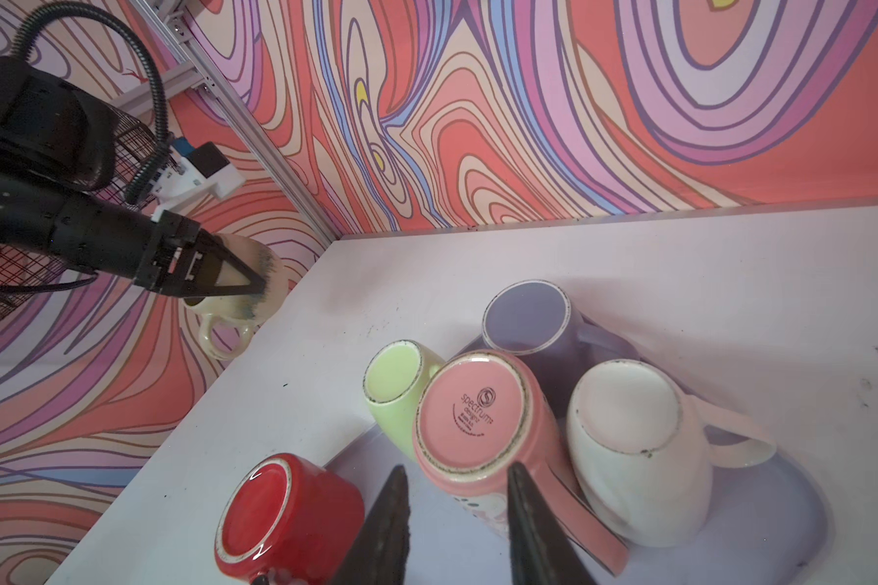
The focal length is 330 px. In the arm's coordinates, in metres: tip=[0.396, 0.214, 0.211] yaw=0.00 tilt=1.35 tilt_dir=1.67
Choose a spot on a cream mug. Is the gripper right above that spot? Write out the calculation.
Cream mug: at (243, 311)
Going straight down, the gripper lands: below the picture
Error right in the picture ≈ -0.284 m
Error up in the picture ≈ 0.239 m
Picture right, in the arm's axes = (cos(yaw), sin(yaw)) = (cos(0.00), sin(0.00)) = (1.000, 0.000)
Picture up, in the arm's axes = (-sin(yaw), cos(yaw)) = (0.000, 1.000)
Move = error right · picture right + error up · picture up = -0.284 · (1.000, 0.000) + 0.239 · (0.000, 1.000) = (-0.284, 0.239) m
New position = tip + move = (0.396, 0.214) + (-0.284, 0.239) = (0.112, 0.453) m
Distance to move = √((-0.284)² + 0.239²) = 0.371 m
Lined up (within 0.02 m)? 0.371 ≥ 0.02, so no
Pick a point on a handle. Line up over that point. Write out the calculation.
Handle: at (750, 452)
Going straight down, the gripper lands: below the picture
Error right in the picture ≈ 0.129 m
Error up in the picture ≈ 0.054 m
Picture right, in the arm's axes = (cos(yaw), sin(yaw)) = (cos(0.00), sin(0.00)) = (1.000, 0.000)
Picture up, in the arm's axes = (-sin(yaw), cos(yaw)) = (0.000, 1.000)
Move = error right · picture right + error up · picture up = 0.129 · (1.000, 0.000) + 0.054 · (0.000, 1.000) = (0.129, 0.054) m
New position = tip + move = (0.396, 0.214) + (0.129, 0.054) = (0.525, 0.268) m
Distance to move = √(0.129² + 0.054²) = 0.140 m
Lined up before moving (within 0.02 m)? 0.140 ≥ 0.02, so no
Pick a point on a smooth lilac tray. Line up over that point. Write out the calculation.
Smooth lilac tray: at (760, 540)
Going straight down, the gripper lands: below the picture
Error right in the picture ≈ 0.115 m
Error up in the picture ≈ 0.018 m
Picture right, in the arm's axes = (cos(yaw), sin(yaw)) = (cos(0.00), sin(0.00)) = (1.000, 0.000)
Picture up, in the arm's axes = (-sin(yaw), cos(yaw)) = (0.000, 1.000)
Move = error right · picture right + error up · picture up = 0.115 · (1.000, 0.000) + 0.018 · (0.000, 1.000) = (0.115, 0.018) m
New position = tip + move = (0.396, 0.214) + (0.115, 0.018) = (0.511, 0.232) m
Distance to move = √(0.115² + 0.018²) = 0.116 m
Lined up before moving (within 0.02 m)? 0.116 ≥ 0.02, so no
